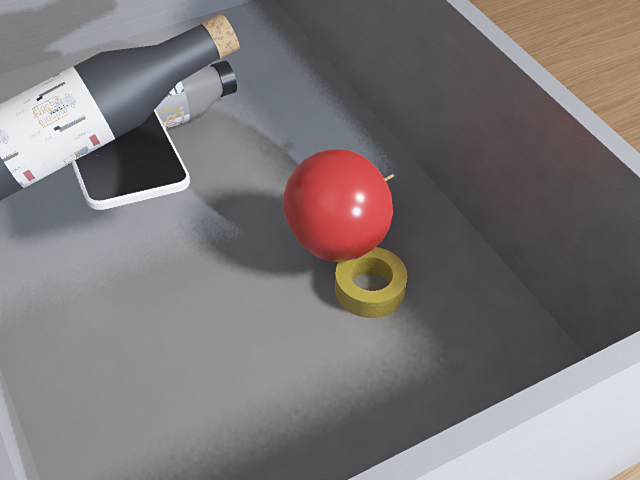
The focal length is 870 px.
[request] Estimate the distance between the camera and the bottle at [99, 101].
[reply] 618 mm
[request] What's the depth of the spot at pixel [628, 474] in this frame?
[reply] 570 mm
[request] Estimate depth: the spot at pixel [43, 258].
[reply] 675 mm
